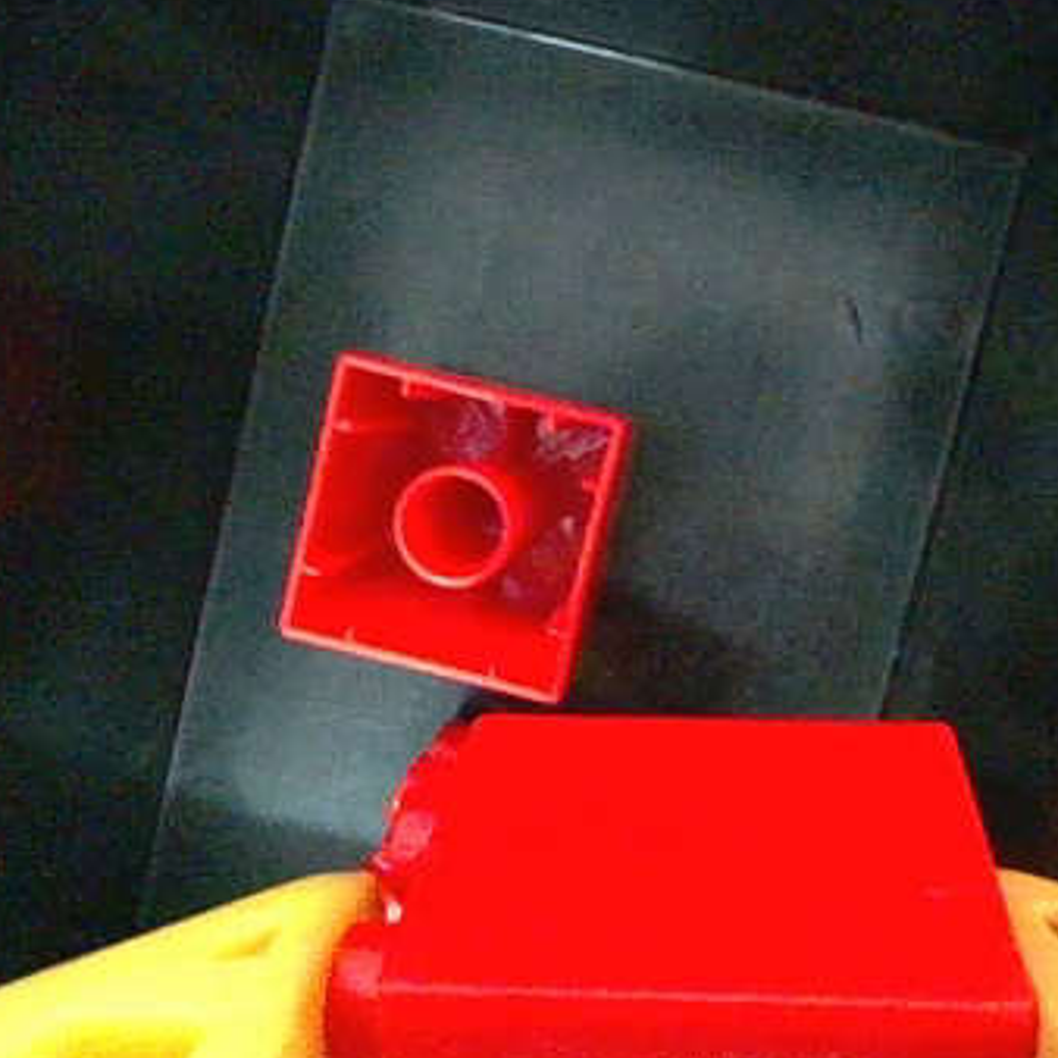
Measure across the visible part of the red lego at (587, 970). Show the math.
Actual size: about 4.2 cm
Opposite edges: (330, 970), (1025, 970)
Size in pixels = 1025 - 330 = 695 px
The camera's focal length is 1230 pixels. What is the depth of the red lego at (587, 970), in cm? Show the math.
Distance from the camera = focal length * actual size / size in pixels = 1230 * 4.2 / 695 = 7.4 cm
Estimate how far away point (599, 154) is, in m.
0.17
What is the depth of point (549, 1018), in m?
0.07
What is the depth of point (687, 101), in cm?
16.7
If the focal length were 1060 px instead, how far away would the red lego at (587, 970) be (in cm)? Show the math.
Distance from the camera = focal length * actual size / size in pixels = 1060 * 4.2 / 695 = 6.4 cm
